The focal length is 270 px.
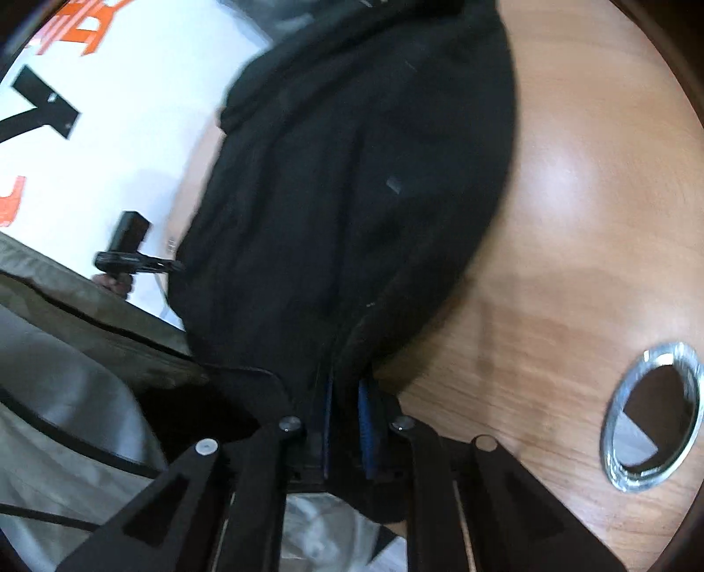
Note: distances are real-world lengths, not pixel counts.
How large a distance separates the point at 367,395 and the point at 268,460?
4.6 cm

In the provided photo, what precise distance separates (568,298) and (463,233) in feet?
0.200

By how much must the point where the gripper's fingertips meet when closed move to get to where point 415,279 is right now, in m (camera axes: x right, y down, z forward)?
(0.031, -0.046, -0.007)

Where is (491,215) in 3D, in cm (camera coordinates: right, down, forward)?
(7.4, -4.2, 11.9)

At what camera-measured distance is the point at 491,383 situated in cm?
11.2

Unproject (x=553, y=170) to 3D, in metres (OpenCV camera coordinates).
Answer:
(0.108, -0.066, 0.097)

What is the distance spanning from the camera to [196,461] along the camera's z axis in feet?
0.189

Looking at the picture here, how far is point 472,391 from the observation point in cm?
11.7

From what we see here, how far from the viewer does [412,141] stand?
0.479 feet

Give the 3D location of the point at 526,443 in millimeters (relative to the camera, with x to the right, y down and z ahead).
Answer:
(85, 68, 92)

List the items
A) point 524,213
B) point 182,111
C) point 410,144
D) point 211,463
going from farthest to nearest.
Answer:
1. point 182,111
2. point 410,144
3. point 524,213
4. point 211,463

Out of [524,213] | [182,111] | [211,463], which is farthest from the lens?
[182,111]

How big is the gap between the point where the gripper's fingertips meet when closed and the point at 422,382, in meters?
0.042

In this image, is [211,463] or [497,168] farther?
[497,168]

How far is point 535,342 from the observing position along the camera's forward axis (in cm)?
10.1

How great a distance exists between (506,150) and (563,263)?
0.224 feet

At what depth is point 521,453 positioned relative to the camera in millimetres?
92

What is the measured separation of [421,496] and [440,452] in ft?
0.057

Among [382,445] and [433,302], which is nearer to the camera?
[382,445]

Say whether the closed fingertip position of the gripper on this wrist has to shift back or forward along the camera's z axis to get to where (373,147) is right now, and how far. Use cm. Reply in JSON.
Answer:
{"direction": "forward", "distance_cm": 3.5}

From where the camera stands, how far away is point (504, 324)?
0.112 m

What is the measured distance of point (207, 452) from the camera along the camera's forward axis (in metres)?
0.062

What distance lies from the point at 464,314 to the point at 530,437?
0.235 feet

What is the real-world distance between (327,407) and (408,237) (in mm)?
96

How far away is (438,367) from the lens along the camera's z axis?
13.2 centimetres

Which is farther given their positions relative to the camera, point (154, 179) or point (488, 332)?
point (154, 179)

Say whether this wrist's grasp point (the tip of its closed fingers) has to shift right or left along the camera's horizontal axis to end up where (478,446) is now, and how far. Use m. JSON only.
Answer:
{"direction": "right", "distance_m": 0.039}
